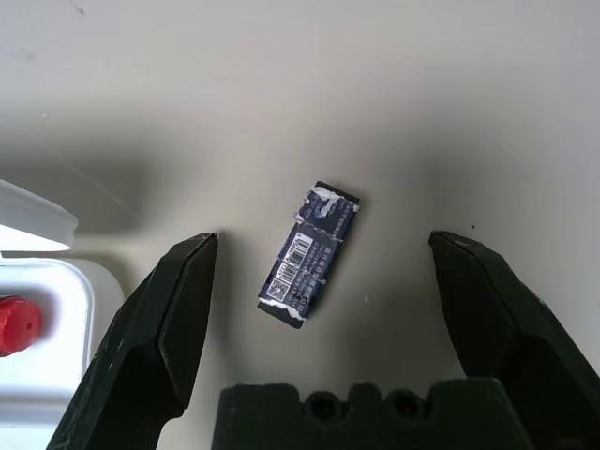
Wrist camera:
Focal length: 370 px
How far off is the surface at [447, 42] from whoever took this picture? (in millimeters) Format: JSON
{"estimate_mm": 127}

Give me the depth of the surface at [521, 159]. (in millimeters) Format: JSON
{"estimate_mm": 121}

From the camera's point of view, is the surface at [247, 408] or the surface at [234, 347] farther away? Format: JSON
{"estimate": "surface at [234, 347]"}

Of the surface at [14, 199] and the surface at [491, 55], is the latter farther from the camera? Format: JSON
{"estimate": true}

how far the surface at [491, 55] from the surface at [521, 159]
(in millimeters) Format: JSON
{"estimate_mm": 38}

Give me the direct distance from the surface at [447, 42] to the surface at [247, 408]. (in millimeters) Format: JSON
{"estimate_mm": 131}

How far does the surface at [486, 269] lie from the point of view of this shot? (in millimeters) Format: JSON
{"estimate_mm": 92}

